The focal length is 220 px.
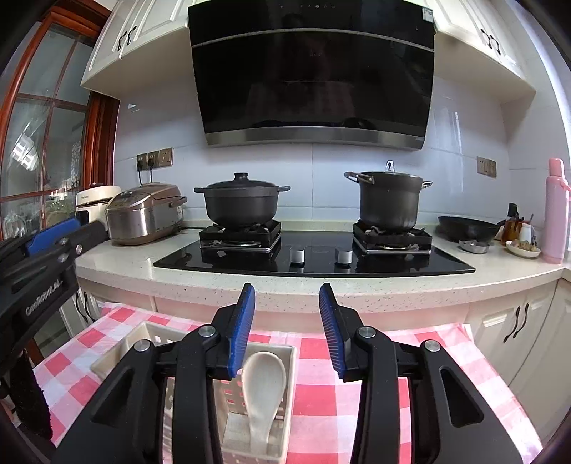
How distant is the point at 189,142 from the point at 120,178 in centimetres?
54.0

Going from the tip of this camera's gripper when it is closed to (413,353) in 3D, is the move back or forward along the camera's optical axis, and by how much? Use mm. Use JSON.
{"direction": "back", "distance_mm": 66}

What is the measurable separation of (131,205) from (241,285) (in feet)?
1.73

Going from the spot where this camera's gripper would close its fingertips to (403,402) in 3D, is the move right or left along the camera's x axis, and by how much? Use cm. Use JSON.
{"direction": "right", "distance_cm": 15.4}

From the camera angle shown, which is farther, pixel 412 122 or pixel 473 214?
pixel 473 214

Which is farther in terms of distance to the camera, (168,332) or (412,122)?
(412,122)

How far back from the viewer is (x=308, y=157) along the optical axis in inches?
35.11

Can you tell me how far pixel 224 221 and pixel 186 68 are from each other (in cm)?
94.3

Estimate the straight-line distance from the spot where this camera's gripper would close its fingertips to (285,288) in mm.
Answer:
263

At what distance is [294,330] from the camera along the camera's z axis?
0.40 meters

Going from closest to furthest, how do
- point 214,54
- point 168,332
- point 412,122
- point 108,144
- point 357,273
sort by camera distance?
point 168,332
point 357,273
point 214,54
point 412,122
point 108,144

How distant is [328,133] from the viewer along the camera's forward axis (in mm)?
770

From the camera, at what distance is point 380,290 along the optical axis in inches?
14.16

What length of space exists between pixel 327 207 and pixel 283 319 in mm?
633

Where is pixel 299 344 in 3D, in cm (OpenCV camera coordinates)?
(2.4, 19.5, 36.3)

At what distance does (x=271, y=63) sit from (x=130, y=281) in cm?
79.4

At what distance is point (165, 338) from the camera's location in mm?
166

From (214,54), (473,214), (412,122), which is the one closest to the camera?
(214,54)

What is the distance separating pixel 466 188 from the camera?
827mm

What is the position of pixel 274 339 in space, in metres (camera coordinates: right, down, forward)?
(-0.023, 0.191, 0.375)

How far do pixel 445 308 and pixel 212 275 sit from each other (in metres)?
0.49

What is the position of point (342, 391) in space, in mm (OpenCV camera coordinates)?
(78, 218, 247)

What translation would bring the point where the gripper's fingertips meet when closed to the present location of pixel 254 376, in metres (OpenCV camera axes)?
(-0.027, 0.074, 0.018)

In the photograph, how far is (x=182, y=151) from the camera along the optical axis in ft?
3.07

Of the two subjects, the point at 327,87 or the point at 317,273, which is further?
the point at 327,87

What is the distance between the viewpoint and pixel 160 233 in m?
0.73

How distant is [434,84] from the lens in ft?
2.39
